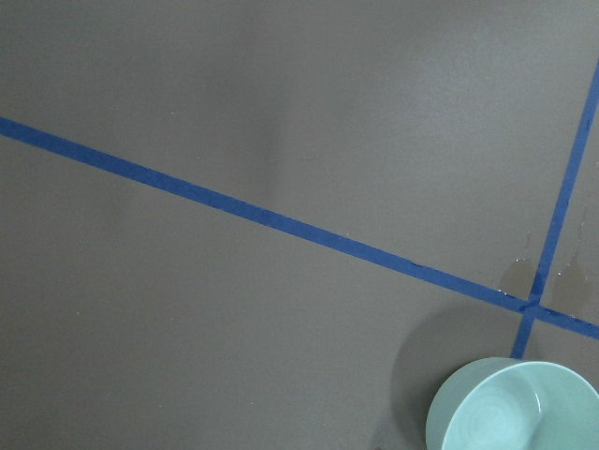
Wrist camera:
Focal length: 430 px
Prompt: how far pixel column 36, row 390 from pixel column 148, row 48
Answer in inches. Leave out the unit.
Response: 8.7

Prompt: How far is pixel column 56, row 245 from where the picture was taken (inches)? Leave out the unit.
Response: 10.5

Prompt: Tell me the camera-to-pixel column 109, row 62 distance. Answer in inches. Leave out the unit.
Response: 10.5

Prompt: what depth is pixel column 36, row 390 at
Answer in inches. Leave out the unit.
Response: 10.5

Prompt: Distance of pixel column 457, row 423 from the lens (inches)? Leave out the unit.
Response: 12.0

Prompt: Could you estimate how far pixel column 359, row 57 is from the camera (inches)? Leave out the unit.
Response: 11.5

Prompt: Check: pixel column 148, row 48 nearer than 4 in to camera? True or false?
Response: False.

